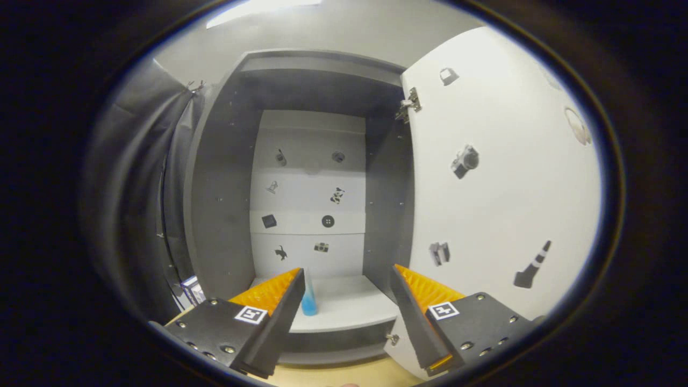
The estimated depth of the spot at column 375, row 193 from the camera is 49.5 centimeters.
The distance separating the cabinet floor at column 349, row 306 and the open cabinet at column 226, row 177 is roughly 41.1 centimeters.
Between the pale back panel at column 309, row 199 and the cabinet floor at column 349, row 306, the lens is nearest to the cabinet floor.
Between the spot at column 292, row 242 and the open cabinet at column 226, row 177, the one closer to the camera is the open cabinet at column 226, row 177.
Comparing the spot at column 451, row 191 with the spot at column 257, row 111, the object at greater depth is the spot at column 257, row 111.
